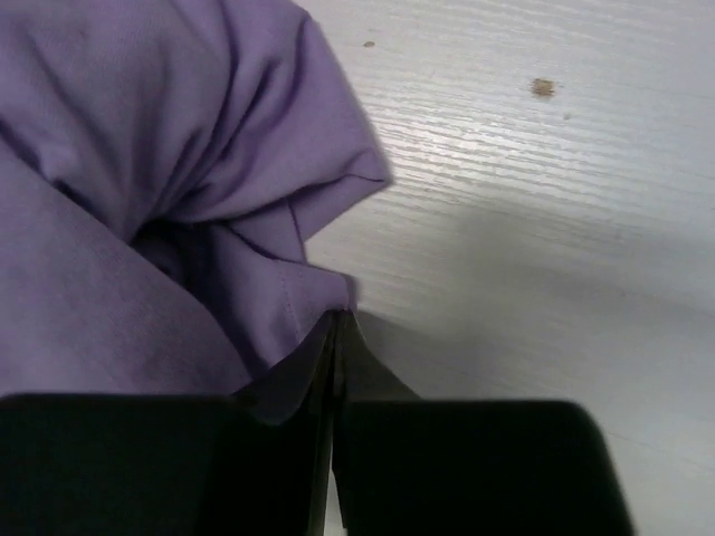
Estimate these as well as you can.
Let me know whether the table at 536,223 is farther from the camera than 4 inches. (Y/N)
If something is missing from the image, reply "unknown".
=> Y.
What depth does the camera see the point at 495,145 at? Round it. Tell me briefly.
=> It's about 5 inches away.
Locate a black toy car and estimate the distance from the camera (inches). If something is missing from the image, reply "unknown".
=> unknown
The point at 188,16: more than 2.6 inches from the lens or not? (Y/N)
=> Y.
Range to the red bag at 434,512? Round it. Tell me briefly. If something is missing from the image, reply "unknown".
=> unknown
